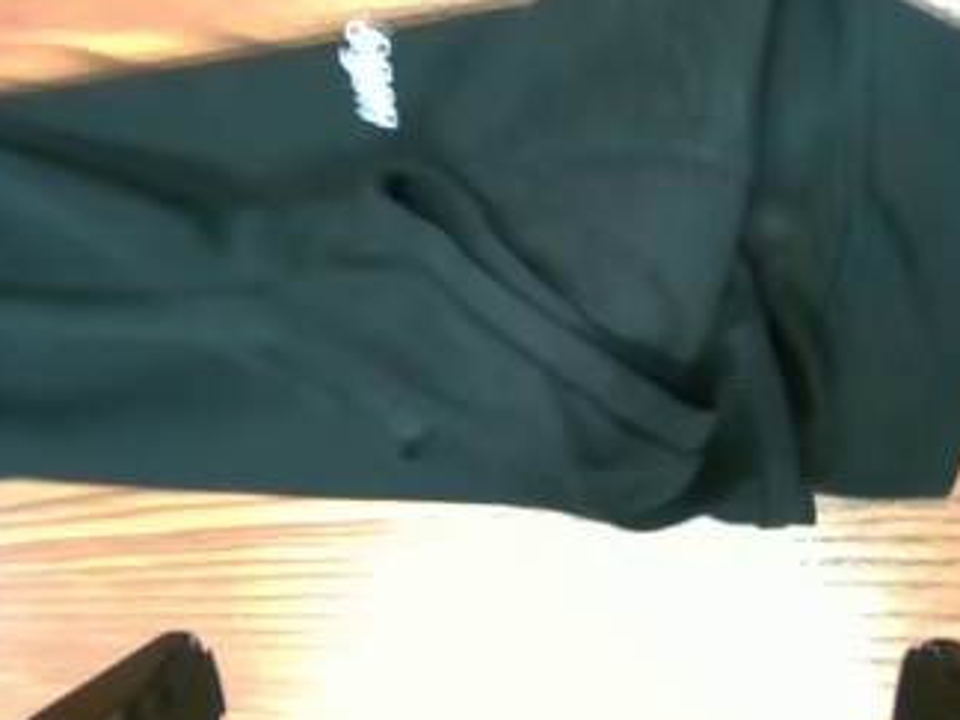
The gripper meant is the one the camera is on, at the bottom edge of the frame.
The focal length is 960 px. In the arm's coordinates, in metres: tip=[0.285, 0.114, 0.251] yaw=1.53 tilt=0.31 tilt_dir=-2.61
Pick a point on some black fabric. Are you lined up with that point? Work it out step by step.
Black fabric: at (611, 297)
Spot straight below the gripper: (681, 321)
Gap right in the image ≈ -0.024 m
Gap up in the image ≈ 0.007 m
Image right, in the arm's axes = (cos(yaw), sin(yaw)) = (cos(1.53), sin(1.53)) = (0.041, 0.999)
Image up, in the arm's axes = (-sin(yaw), cos(yaw)) = (-0.999, 0.041)
Move = gap right · image right + gap up · image up = -0.024 · (0.041, 0.999) + 0.007 · (-0.999, 0.041) = (-0.008, -0.024) m
Target = tip + move = (0.285, 0.114) + (-0.008, -0.024) = (0.277, 0.090) m
Length of the move = √((-0.008)² + (-0.024)²) = 0.025 m
Lined up (within 0.02 m)? 0.025 ≥ 0.02, so no
